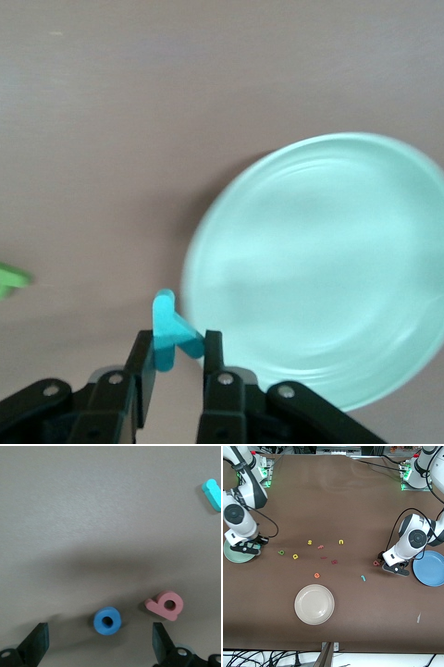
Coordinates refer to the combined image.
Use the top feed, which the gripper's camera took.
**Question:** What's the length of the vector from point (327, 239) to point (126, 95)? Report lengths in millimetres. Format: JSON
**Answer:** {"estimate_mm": 164}

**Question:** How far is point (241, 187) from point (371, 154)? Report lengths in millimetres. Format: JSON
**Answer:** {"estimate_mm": 90}

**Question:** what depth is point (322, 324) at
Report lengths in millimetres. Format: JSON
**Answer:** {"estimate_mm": 268}

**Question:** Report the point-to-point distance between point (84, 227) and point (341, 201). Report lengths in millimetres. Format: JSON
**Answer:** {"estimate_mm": 172}

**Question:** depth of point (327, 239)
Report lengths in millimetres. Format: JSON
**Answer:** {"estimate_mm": 254}

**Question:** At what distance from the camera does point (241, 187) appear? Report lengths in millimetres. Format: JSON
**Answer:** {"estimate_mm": 218}

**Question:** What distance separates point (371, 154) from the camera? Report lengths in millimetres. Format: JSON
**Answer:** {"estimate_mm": 235}

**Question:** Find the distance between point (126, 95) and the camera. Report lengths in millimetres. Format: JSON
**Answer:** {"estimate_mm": 215}

